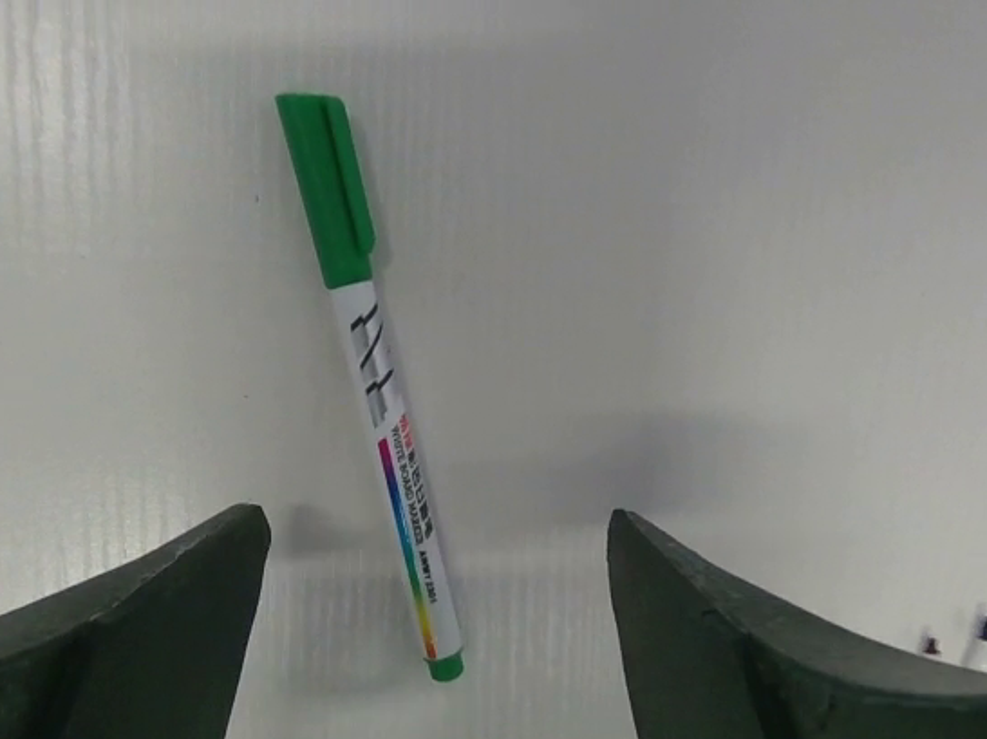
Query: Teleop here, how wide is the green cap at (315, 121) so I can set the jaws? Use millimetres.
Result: 13 mm.
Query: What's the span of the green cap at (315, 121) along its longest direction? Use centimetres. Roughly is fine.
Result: 4 cm.
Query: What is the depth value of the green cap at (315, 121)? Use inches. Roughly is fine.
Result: 6 in.
